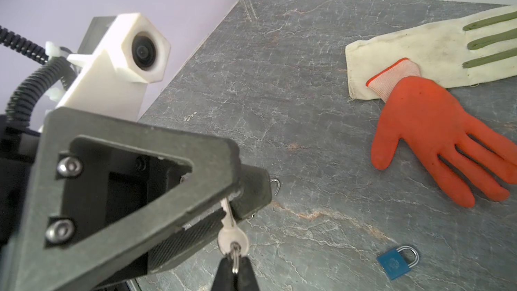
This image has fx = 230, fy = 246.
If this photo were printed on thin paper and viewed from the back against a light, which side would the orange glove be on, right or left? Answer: left
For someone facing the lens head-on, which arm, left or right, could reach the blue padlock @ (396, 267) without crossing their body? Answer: left
